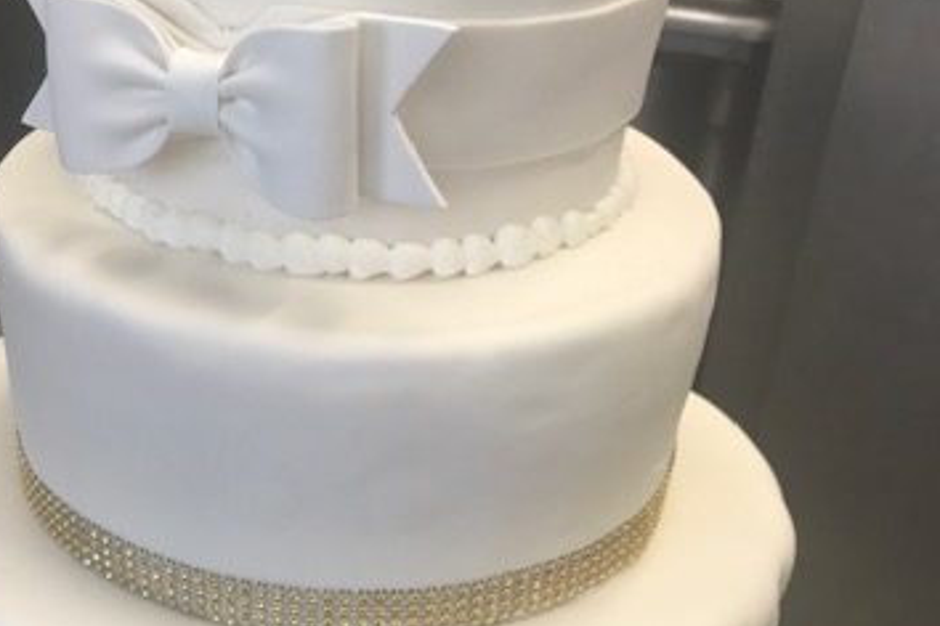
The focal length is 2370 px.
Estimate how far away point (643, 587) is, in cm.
89.7
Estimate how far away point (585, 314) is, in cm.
81.1
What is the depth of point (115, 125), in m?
0.792
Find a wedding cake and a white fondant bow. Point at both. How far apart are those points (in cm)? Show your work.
Wedding cake: pixel (322, 600), depth ≈ 84.5 cm
White fondant bow: pixel (237, 96), depth ≈ 76.5 cm
Gap in the image plane ≈ 16.5 cm
Depth gap = 84.5 − 76.5 = 8.0 cm
Distance = √(gap in the image plane² + depth gap²) = √(16.5² + 8.0²) = 18.3 cm
